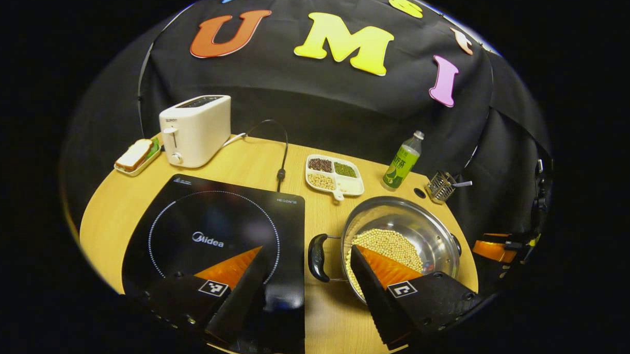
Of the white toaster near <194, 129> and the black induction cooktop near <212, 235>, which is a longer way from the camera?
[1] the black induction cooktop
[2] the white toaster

2

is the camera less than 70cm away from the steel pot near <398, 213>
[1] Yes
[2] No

1

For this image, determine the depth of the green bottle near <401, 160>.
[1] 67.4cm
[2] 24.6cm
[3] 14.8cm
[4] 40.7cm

4

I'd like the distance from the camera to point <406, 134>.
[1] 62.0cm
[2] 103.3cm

1

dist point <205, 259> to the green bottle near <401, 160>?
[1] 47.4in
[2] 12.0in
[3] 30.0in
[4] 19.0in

4

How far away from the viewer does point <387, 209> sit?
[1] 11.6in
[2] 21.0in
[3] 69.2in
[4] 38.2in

1

